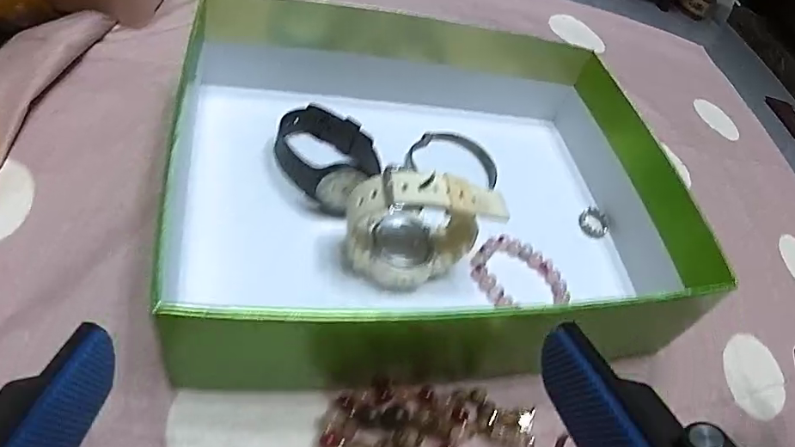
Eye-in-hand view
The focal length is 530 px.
Measured side to side, is the cream watch at (394, 248) larger than 0.11 m? no
Find the depth of the black watch at (327, 186). 0.272 m
